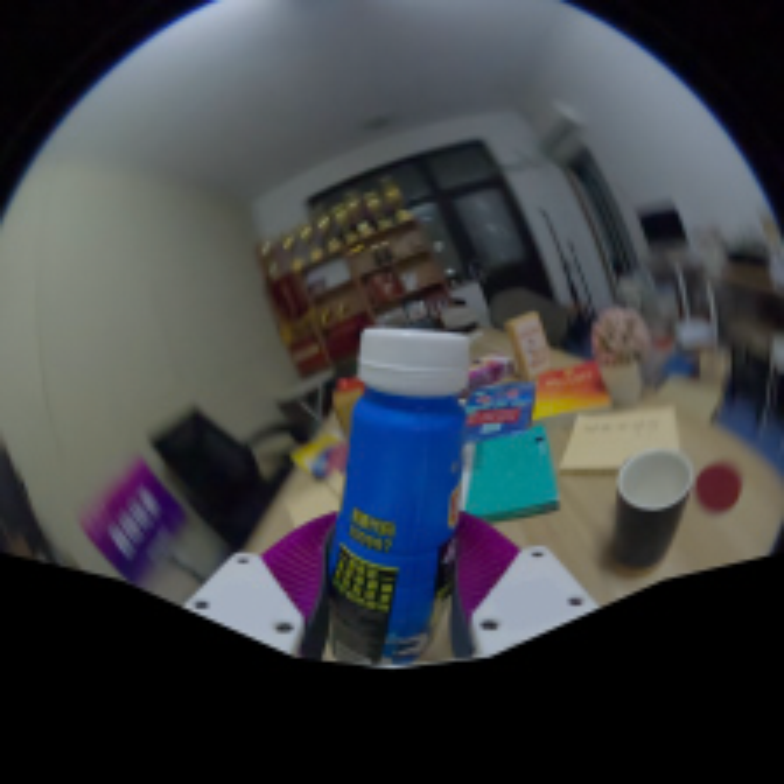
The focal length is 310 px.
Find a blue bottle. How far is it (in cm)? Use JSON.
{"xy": [393, 544], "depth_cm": 9.2}
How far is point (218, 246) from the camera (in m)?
2.306
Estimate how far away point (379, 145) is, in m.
2.748
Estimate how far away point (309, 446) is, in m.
0.903
